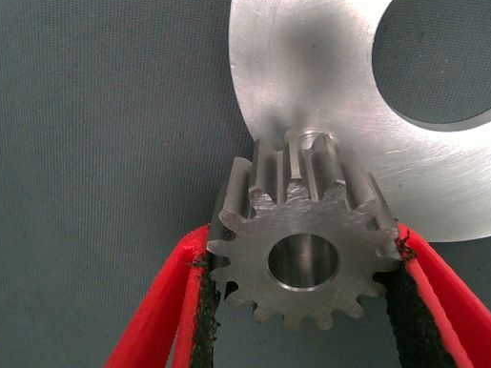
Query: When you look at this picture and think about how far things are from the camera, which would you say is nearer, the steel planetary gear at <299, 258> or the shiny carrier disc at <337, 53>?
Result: the steel planetary gear
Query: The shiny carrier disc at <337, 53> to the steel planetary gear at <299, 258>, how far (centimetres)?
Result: around 5.9 centimetres
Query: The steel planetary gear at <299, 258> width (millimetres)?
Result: around 39 millimetres
